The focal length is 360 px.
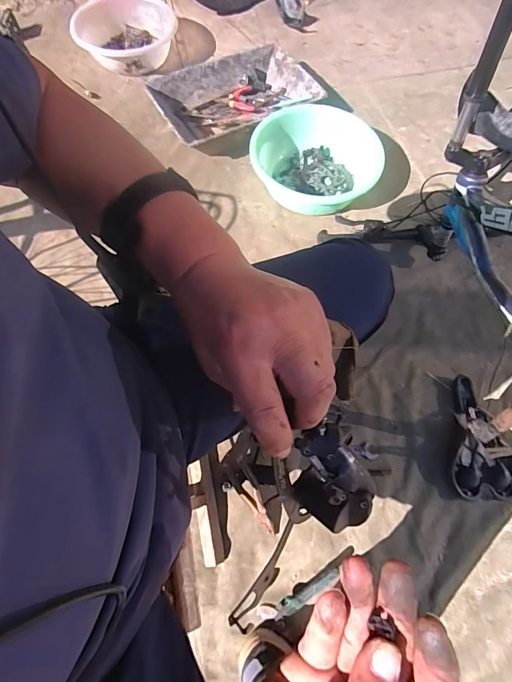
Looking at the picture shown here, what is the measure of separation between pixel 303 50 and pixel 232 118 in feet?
1.275

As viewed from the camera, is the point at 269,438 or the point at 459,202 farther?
the point at 459,202

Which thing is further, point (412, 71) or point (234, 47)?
point (234, 47)

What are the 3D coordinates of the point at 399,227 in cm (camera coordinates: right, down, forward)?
(39.7, -31.8, 95.6)

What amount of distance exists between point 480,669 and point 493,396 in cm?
48.4

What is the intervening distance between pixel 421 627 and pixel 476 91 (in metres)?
0.755

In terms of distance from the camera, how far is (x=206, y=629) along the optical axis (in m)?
0.688

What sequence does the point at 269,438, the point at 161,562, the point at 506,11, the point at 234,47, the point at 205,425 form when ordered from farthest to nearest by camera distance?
the point at 234,47, the point at 506,11, the point at 205,425, the point at 161,562, the point at 269,438

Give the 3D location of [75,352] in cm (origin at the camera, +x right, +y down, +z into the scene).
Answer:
(-10.8, 0.5, 22.5)

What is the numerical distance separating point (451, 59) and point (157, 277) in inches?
53.31

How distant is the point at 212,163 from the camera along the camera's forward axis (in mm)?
1080

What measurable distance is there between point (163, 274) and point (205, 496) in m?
0.587

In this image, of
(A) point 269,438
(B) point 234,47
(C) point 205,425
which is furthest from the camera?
(B) point 234,47

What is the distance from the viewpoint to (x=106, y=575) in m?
0.221

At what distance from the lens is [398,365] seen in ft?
2.780

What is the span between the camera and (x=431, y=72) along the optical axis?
3.539 ft

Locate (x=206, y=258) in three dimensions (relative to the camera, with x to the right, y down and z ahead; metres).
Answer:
(-0.035, -0.060, 0.254)

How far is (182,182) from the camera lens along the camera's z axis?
27.7cm

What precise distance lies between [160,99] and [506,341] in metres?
1.186

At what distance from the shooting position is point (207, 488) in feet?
2.469

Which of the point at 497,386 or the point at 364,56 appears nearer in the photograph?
the point at 497,386

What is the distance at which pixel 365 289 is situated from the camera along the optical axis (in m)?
0.406

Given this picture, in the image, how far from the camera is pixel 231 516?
74.6 cm
